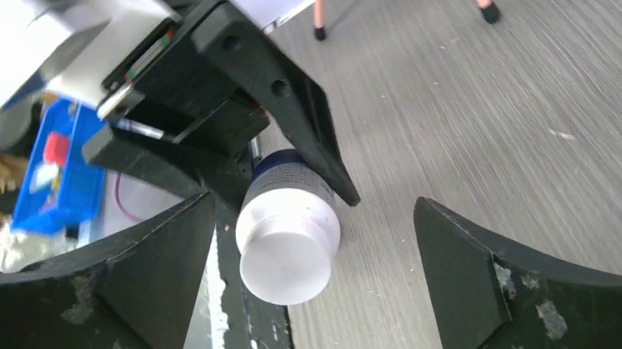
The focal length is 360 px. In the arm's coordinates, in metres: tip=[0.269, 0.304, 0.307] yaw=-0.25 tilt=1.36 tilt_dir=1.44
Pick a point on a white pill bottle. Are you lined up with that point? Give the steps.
White pill bottle: pixel (288, 231)
Where the gripper would land if lowered straight down: (329, 213)
Gap right in the image ≈ -0.009 m
Gap up in the image ≈ -0.012 m
Image right, in the arm's axes = (cos(yaw), sin(yaw)) = (cos(-0.25), sin(-0.25)) = (0.969, -0.247)
Image up, in the arm's axes = (-sin(yaw), cos(yaw)) = (0.247, 0.969)
Move = gap right * image right + gap up * image up = -0.009 * (0.969, -0.247) + (-0.012) * (0.247, 0.969) = (-0.012, -0.009) m
Target = tip + move = (0.269, 0.304) + (-0.012, -0.009) = (0.257, 0.295) m
Length of the move = sqrt((-0.012)^2 + (-0.009)^2) = 0.015 m
Lined up (within 0.02 m)? 0.015 < 0.02, so yes
